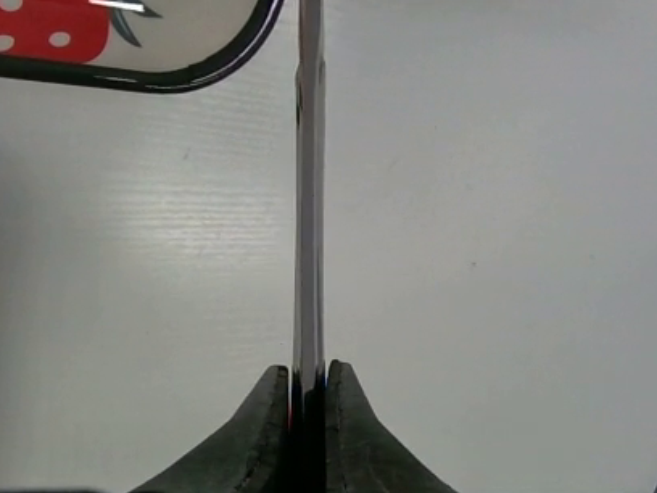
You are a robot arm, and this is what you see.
In three-dimensional space, how far apart are the point at (181,279) and the point at (459,318)?
a) 78 mm
b) 160 mm

b) 160 mm

Distance of the point at (459,318) from the lens?
a) 350 mm
b) 233 mm
c) 155 mm

a) 350 mm

Can you measure the point at (29,221) to the point at (595,245)?
a) 176 mm
b) 305 mm

b) 305 mm

Distance of the point at (147,476) from the lens?
a) 203 mm
b) 296 mm
c) 433 mm

b) 296 mm

Estimate how far from the lens the point at (371,45) is.
a) 267 mm
b) 477 mm
c) 852 mm
d) 150 mm

a) 267 mm

How far is the point at (205,52) to the point at (371,45)?
a) 48 mm
b) 73 mm

b) 73 mm

